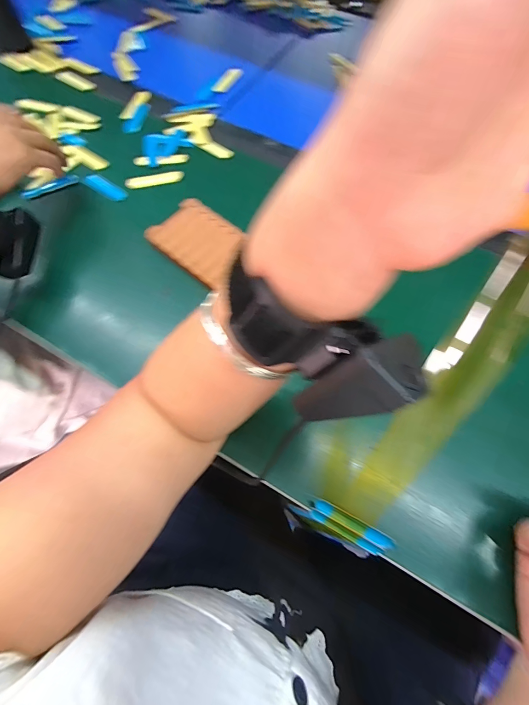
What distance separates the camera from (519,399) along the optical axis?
0.49 meters

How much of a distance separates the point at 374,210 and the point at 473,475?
1.876 feet

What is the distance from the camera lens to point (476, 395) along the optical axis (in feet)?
0.48

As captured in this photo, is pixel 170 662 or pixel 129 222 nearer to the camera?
pixel 170 662

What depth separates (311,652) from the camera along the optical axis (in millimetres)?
340

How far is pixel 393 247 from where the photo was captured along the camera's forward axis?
0.11 meters

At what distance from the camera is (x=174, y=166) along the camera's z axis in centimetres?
41.8

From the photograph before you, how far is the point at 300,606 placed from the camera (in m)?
0.38

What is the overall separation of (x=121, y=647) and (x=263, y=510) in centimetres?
34.5

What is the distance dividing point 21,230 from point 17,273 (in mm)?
43

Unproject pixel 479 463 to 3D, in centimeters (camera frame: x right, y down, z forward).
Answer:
(34.7, 18.0, 51.4)

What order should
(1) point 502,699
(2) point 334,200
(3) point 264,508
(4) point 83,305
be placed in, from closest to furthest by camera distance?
(2) point 334,200 < (1) point 502,699 < (4) point 83,305 < (3) point 264,508

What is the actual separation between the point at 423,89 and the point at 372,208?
3.0cm

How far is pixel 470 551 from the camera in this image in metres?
0.30

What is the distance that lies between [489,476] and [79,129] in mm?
798

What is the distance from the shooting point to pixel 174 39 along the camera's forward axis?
1.760ft

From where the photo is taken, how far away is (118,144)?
1.414 feet

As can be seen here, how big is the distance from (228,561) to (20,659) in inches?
13.62

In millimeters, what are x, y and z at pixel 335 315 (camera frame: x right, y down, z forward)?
(31, -16, 140)

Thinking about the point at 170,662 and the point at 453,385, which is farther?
the point at 170,662

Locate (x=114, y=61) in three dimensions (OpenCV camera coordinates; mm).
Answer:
(-236, -458, 501)

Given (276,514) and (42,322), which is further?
(276,514)

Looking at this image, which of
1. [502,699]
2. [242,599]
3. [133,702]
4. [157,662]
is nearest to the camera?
[133,702]
